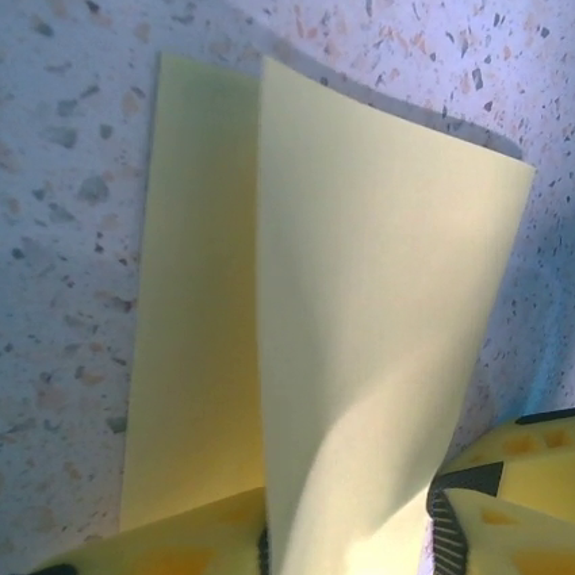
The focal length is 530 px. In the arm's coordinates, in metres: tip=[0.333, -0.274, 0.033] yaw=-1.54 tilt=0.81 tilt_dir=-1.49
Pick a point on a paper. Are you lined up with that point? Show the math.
Paper: pixel (371, 265)
Going straight down, the gripper lands at: (293, 460)
Error right in the picture ≈ 0.024 m
Error up in the picture ≈ 0.034 m
Picture right, in the arm's axes = (cos(yaw), sin(yaw)) = (cos(-1.54), sin(-1.54)) = (0.031, -1.000)
Picture up, in the arm's axes = (-sin(yaw), cos(yaw)) = (1.000, 0.031)
Move = error right × picture right + error up × picture up = 0.024 × (0.031, -1.000) + 0.034 × (1.000, 0.031) = (0.035, -0.023) m
Target = tip + move = (0.333, -0.274) + (0.035, -0.023) = (0.368, -0.297) m
Length of the move = √(0.035² + (-0.023)²) = 0.042 m
Lined up (within 0.02 m)? 0.042 ≥ 0.02, so no
